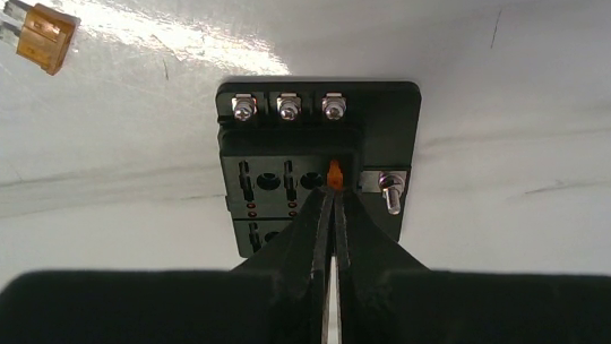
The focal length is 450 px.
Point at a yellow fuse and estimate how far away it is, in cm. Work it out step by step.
Location: (42, 37)
Endpoints: (1, 22), (67, 47)
Size in pixels = sqrt((67 - 1)**2 + (47 - 22)**2) = 71 px
Physical size ~ 2.1 cm
Depth = focal length * physical size / size in pixels = 450 * 2.1 / 71 = 13.3 cm
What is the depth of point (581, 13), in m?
0.140
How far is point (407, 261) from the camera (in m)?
0.084
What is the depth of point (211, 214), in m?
0.194
